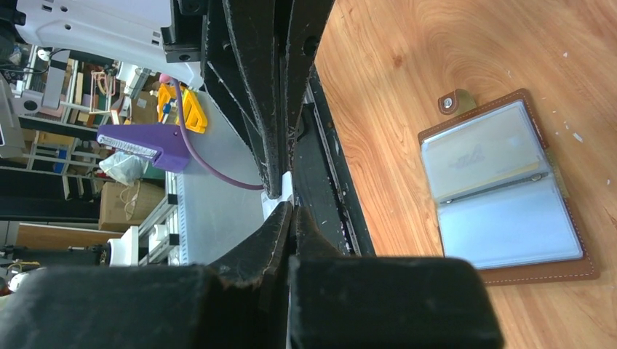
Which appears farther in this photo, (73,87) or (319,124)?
(73,87)

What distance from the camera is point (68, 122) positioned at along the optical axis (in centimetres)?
407.8

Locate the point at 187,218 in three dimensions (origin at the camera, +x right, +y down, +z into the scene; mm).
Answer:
(-290, 112, 766)

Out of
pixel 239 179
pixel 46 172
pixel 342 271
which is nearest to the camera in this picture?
pixel 342 271

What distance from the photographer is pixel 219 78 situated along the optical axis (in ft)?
0.530

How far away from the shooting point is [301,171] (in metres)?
0.474

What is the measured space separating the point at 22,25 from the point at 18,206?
440.0 cm

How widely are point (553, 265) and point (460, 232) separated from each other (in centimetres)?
6.8

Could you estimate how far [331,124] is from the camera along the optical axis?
0.442 meters

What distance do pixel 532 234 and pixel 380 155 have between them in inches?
6.84

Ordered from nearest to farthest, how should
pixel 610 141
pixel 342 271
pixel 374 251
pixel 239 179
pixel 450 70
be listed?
pixel 342 271, pixel 610 141, pixel 450 70, pixel 374 251, pixel 239 179

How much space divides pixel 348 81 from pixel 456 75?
149 millimetres

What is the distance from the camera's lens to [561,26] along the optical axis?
0.256 metres

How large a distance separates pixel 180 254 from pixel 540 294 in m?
0.726

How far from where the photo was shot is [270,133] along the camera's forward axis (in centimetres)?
15.0

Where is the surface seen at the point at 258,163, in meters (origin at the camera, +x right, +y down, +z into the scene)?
(-0.026, -0.005, 0.175)

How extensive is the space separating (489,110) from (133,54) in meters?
0.396

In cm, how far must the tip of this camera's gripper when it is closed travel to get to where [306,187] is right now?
31.0

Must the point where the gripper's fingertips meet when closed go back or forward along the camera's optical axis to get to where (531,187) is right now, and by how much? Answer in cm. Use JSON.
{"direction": "forward", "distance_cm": 9.6}

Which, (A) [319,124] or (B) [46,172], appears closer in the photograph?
(A) [319,124]

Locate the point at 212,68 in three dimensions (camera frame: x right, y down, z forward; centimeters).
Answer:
(-4.8, -5.4, 16.1)

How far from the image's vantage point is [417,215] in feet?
1.069

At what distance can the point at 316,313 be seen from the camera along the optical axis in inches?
1.19

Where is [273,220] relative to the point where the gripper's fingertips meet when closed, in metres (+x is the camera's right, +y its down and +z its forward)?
(-0.006, 0.000, -0.030)

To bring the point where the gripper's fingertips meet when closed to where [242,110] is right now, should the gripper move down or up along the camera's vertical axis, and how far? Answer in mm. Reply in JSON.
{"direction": "up", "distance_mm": 50}

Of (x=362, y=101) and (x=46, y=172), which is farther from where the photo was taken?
(x=46, y=172)

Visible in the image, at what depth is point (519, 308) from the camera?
0.814 feet
